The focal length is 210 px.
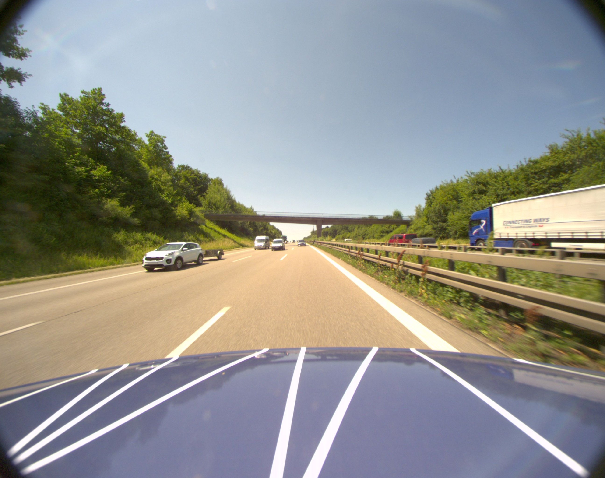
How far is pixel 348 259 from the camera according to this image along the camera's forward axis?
14.3 metres

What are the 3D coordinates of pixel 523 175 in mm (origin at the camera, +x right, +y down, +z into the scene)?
(27358, -8141, 26443)

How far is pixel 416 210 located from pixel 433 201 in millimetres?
7063

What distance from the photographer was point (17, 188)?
15855 mm

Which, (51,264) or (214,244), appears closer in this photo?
(51,264)

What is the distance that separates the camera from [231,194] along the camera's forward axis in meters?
73.0

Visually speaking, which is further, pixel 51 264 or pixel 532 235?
pixel 532 235

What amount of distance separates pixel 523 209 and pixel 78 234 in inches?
1386

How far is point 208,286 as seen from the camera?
8206mm

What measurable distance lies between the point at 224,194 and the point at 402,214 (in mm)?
59105

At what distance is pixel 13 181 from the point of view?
15745 millimetres

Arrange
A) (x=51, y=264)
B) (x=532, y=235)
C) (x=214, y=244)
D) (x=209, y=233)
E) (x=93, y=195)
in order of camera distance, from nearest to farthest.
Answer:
(x=51, y=264) < (x=532, y=235) < (x=93, y=195) < (x=214, y=244) < (x=209, y=233)

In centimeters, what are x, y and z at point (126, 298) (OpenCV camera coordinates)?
(-562, 180, 675)

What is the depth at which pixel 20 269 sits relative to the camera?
12.0 meters

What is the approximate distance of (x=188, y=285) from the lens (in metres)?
8.37

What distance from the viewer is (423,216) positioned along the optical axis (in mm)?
45473

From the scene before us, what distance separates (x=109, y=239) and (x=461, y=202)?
51576 millimetres

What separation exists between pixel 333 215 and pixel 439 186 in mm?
23942

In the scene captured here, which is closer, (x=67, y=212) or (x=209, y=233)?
(x=67, y=212)

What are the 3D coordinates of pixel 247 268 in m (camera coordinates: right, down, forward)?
(-3.37, 1.65, 12.84)

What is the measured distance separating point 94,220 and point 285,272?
76.4 ft

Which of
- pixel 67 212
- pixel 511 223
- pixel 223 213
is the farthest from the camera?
pixel 223 213

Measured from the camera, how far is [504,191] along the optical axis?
97.5 ft
